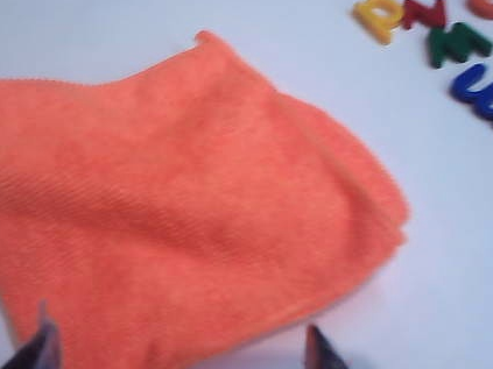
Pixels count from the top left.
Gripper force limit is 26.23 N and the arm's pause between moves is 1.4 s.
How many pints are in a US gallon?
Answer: There are 8 pints in a US gallon.
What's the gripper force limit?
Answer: The gripper force limit is 26.23 N.
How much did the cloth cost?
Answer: The photo can't show what the cloth cost, so I can't tell.
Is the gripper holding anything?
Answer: No, the gripper doesn't appear to be holding anything.
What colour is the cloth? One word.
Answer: Orange
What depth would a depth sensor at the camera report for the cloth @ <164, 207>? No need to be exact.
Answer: 201 mm
